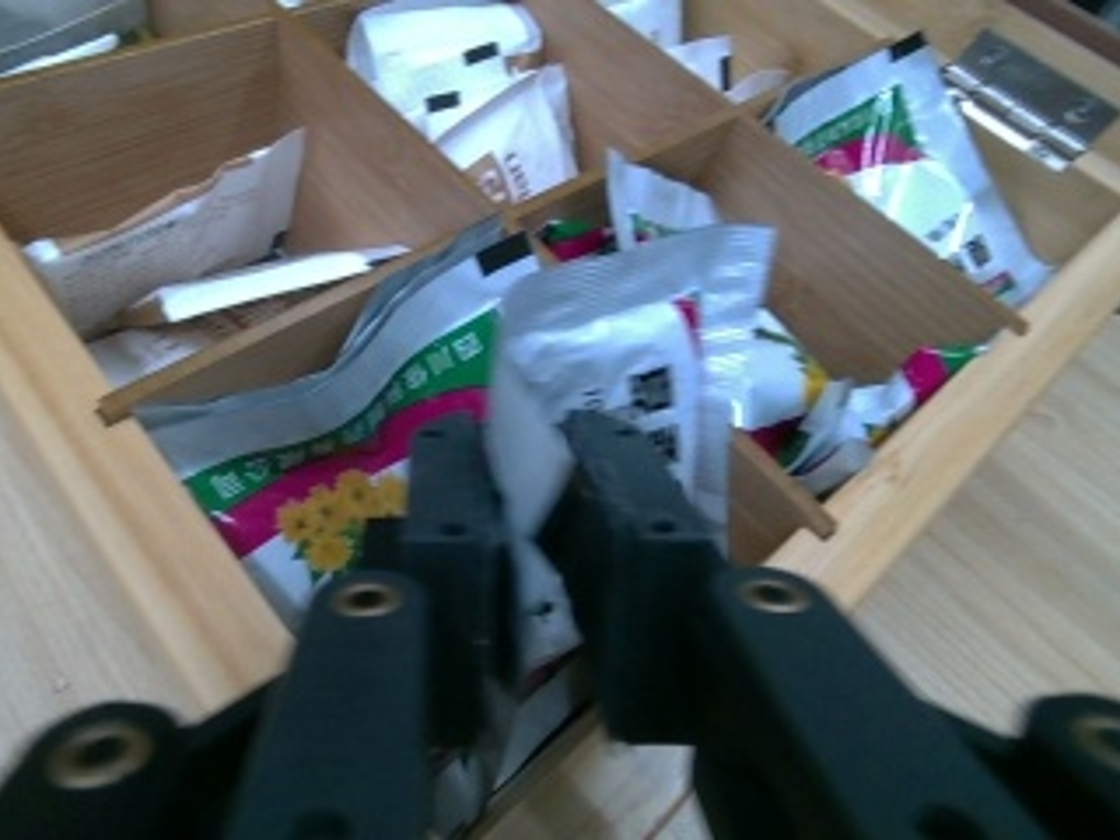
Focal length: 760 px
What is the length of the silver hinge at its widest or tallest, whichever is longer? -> 3.6 centimetres.
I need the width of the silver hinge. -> 2.0 centimetres.
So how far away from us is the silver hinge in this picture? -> 18.8 centimetres.
